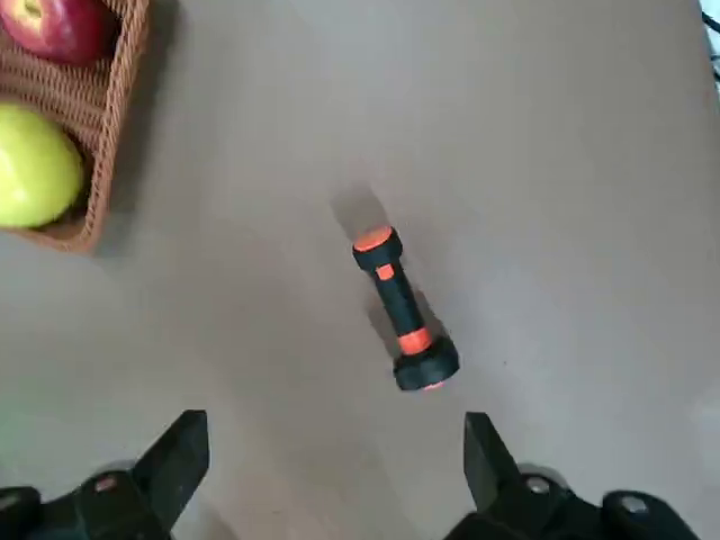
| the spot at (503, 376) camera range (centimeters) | 53.5 |
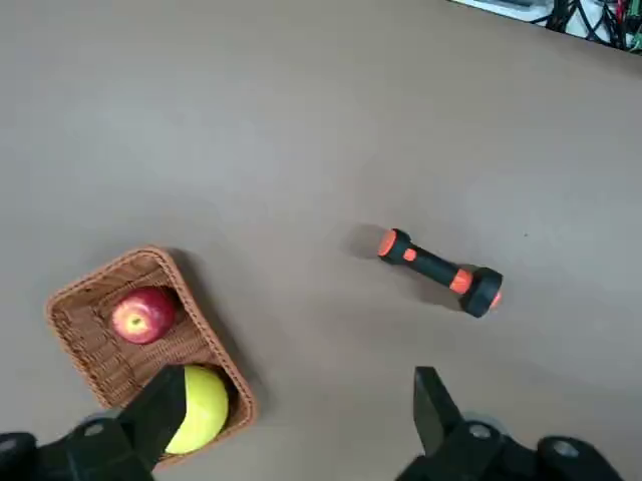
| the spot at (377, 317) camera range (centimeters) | 59.9 |
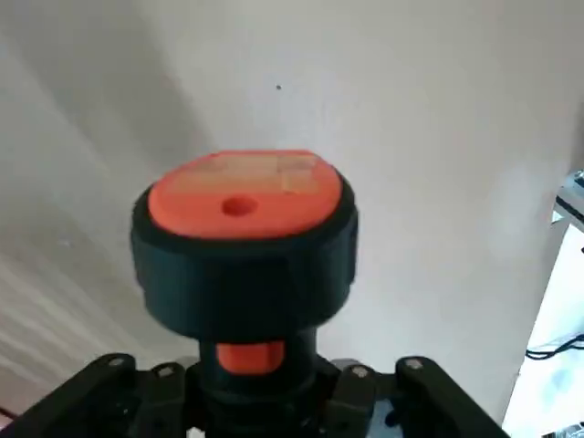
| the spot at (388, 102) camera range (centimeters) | 28.1 |
